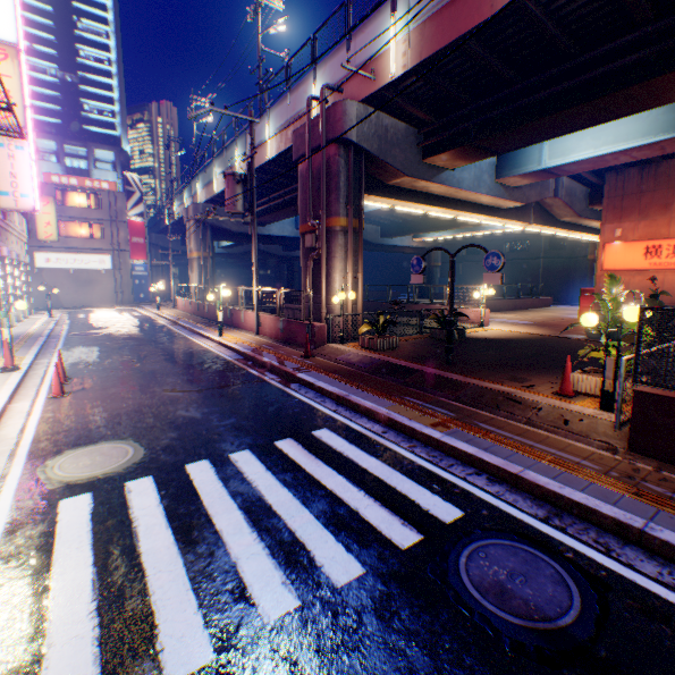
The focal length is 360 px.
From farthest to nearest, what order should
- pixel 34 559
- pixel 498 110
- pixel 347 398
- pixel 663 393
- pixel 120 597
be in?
pixel 498 110 > pixel 347 398 > pixel 663 393 > pixel 34 559 > pixel 120 597

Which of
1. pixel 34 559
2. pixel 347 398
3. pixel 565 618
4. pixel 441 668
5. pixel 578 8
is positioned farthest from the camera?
pixel 578 8

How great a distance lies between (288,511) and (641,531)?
12.8 feet

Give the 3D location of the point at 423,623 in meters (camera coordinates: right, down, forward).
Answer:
(0.72, 2.37, 3.08)

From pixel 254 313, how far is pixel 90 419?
35.6 feet

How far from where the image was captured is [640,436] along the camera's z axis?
17.7 feet

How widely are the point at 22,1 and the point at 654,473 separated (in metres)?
84.4

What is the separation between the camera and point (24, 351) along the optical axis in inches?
537

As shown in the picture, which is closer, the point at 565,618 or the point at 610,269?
the point at 565,618

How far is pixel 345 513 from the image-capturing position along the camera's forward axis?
4506 mm

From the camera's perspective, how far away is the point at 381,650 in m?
2.86

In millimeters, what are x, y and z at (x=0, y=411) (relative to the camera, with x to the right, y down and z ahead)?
(-6757, 1466, 7457)

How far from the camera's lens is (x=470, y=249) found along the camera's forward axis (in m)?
57.5

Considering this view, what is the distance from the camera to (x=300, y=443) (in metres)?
6.44

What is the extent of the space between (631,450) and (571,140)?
15.5 metres

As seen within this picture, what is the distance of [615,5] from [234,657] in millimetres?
14459

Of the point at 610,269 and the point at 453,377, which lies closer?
the point at 453,377

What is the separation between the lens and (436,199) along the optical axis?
18.4 metres

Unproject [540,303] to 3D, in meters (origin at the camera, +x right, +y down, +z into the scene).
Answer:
(18.94, -3.22, 33.40)

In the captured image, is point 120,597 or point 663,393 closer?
point 120,597

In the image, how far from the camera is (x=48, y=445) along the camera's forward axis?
6392 mm

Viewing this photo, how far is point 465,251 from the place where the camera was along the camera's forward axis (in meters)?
58.3

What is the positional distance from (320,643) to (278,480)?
96.9 inches
